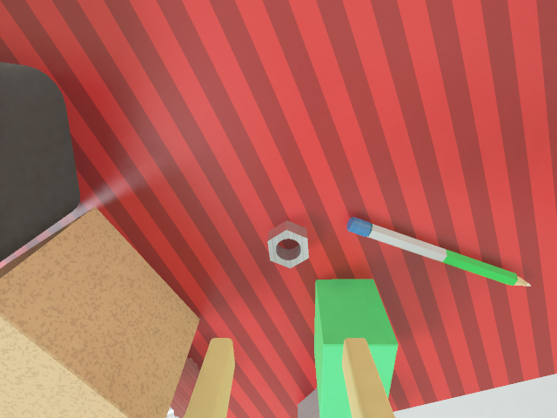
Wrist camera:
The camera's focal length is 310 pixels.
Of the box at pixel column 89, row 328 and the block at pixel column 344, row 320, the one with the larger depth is the block.
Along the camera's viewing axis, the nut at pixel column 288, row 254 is 8.4 inches out.
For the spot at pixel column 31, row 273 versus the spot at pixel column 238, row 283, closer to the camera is the spot at pixel column 31, row 273.
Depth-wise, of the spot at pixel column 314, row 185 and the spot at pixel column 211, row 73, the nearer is the spot at pixel column 211, row 73.
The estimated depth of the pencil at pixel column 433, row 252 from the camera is 8.1 inches.
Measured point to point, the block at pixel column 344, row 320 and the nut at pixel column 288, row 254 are 2.1 inches apart.
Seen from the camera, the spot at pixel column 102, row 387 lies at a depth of 6.2 inches.
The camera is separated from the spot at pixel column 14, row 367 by 5.8 inches.
